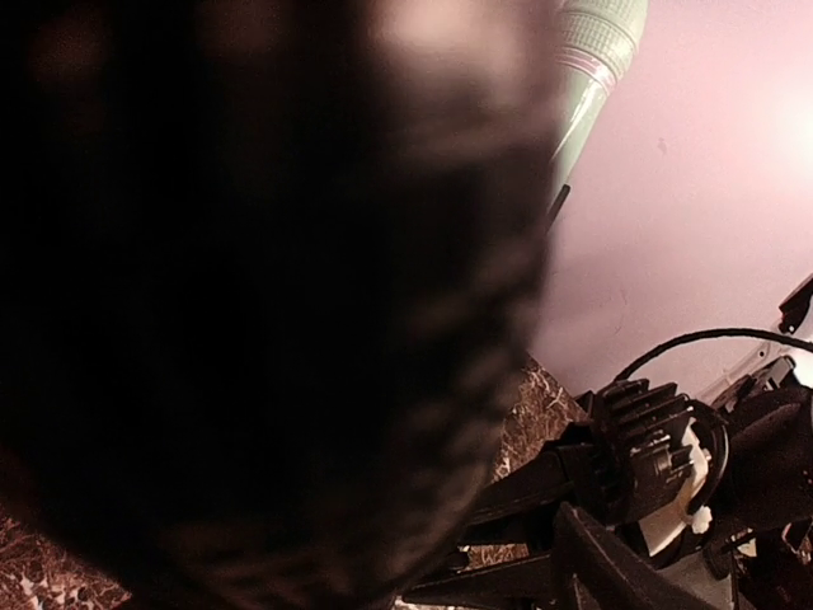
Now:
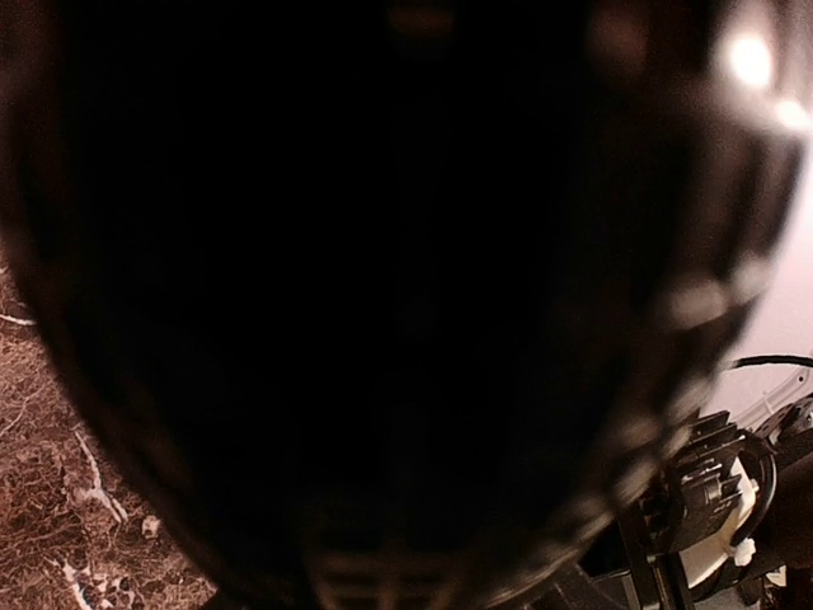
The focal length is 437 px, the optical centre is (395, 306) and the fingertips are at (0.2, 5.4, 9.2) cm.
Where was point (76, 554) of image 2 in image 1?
[33, 567]
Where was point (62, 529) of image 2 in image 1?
[17, 541]
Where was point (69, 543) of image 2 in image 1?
[24, 555]
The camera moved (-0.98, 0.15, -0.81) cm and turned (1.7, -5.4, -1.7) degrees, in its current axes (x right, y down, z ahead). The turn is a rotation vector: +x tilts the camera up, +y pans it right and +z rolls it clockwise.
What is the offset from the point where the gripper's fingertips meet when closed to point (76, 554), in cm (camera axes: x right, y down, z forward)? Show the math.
Match in image 1: (33, 567)
Lens distortion: too large to triangulate
Depth by eye ≈ 18.6 cm
Right of the camera ≈ -19.5 cm
Down from the camera ≈ 15.1 cm
Offset = (right, down, depth) - fingertips = (-19.5, 15.1, 18.6) - (0.2, 5.4, 9.2) = (-19.7, 9.7, 9.4) cm
Is that point where the fingertips would close? no
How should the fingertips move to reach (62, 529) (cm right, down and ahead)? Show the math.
Match in image 1: (17, 541)
Lens distortion: too large to triangulate
Depth by eye ≈ 19.0 cm
Right of the camera ≈ -20.6 cm
Down from the camera ≈ 13.8 cm
Offset = (right, down, depth) - fingertips = (-20.6, 13.8, 19.0) - (0.2, 5.4, 9.2) = (-20.8, 8.4, 9.8) cm
Is that point where the fingertips would close? no
